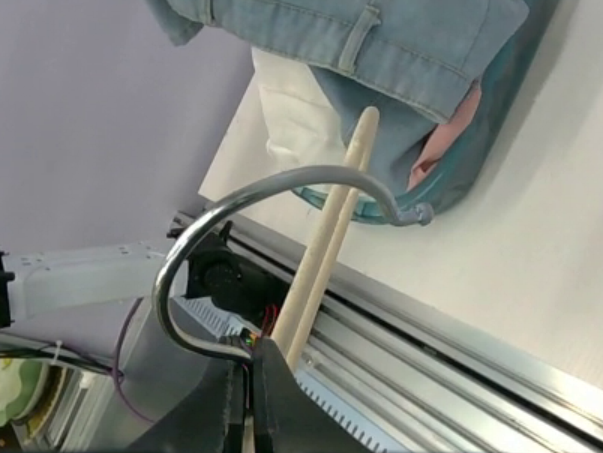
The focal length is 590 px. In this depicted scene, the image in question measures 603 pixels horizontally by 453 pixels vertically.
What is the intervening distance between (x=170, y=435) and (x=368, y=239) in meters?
0.622

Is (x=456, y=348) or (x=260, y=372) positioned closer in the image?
(x=260, y=372)

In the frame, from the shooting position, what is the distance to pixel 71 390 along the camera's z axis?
3.537 feet

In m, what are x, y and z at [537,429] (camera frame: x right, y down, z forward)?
(0.197, 0.170, 0.491)

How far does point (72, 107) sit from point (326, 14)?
0.513 metres

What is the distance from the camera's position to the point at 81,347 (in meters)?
0.968

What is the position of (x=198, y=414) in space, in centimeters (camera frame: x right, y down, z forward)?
(-1.7, 3.1, 9.2)

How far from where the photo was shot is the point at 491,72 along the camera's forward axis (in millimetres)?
553

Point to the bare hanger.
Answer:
[329,216]

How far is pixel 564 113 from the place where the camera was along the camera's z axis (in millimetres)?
583

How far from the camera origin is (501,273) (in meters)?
0.566

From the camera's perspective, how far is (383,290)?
66.1 centimetres

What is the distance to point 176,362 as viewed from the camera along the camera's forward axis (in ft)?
2.874

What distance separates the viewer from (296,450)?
0.254ft

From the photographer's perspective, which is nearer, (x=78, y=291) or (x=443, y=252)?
(x=78, y=291)

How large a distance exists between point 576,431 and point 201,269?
40.9cm

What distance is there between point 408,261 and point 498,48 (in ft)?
0.764

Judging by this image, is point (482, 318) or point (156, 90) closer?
point (482, 318)
